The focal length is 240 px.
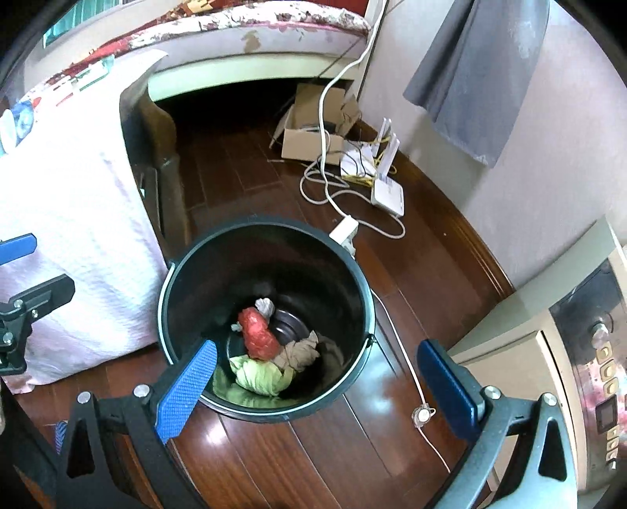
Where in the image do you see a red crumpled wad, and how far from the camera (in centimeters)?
[258,333], 39.0 centimeters

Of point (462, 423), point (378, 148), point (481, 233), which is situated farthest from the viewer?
point (378, 148)

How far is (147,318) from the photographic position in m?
0.31

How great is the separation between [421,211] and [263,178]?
527 millimetres

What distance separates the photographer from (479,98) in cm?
30.8

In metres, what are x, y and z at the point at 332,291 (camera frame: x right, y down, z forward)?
(0.024, 0.030, 0.342)

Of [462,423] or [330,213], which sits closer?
[462,423]

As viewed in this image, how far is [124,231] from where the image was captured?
0.18 m

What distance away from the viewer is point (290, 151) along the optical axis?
0.72 meters

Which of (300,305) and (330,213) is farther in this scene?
(330,213)

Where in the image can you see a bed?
(255, 23)

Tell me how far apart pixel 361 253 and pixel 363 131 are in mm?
615

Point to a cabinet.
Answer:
(545,352)

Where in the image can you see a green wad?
(260,376)

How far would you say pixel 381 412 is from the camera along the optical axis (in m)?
0.42

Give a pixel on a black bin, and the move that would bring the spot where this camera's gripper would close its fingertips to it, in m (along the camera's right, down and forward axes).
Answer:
(313,266), offset (-0.005, -0.041, 0.214)

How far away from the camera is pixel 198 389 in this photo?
0.09 meters

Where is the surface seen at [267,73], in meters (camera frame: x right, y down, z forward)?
(-0.159, -0.647, 0.586)

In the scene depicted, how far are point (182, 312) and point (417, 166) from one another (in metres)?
0.83

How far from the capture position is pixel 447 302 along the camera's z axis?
57.7cm

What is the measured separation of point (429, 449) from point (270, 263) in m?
0.52

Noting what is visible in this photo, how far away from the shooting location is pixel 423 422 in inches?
16.10

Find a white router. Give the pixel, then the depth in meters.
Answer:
[386, 188], 0.695 meters
